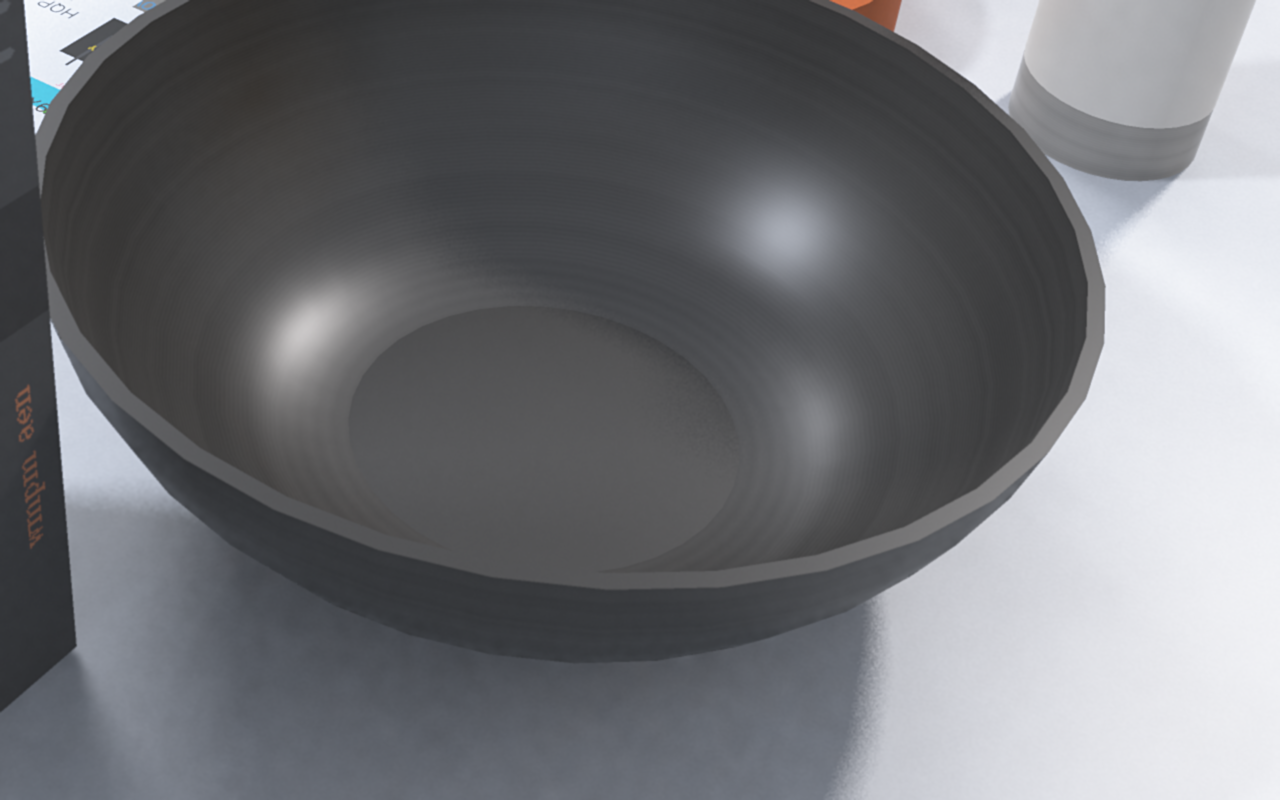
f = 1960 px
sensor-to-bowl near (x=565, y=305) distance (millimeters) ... 391
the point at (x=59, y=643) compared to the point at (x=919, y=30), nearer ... point at (x=59, y=643)
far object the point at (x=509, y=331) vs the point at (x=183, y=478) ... point at (x=509, y=331)
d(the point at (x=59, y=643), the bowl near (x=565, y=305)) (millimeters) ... 126
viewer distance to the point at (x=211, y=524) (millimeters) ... 286
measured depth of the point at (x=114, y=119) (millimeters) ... 343
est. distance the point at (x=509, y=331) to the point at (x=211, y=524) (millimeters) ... 108
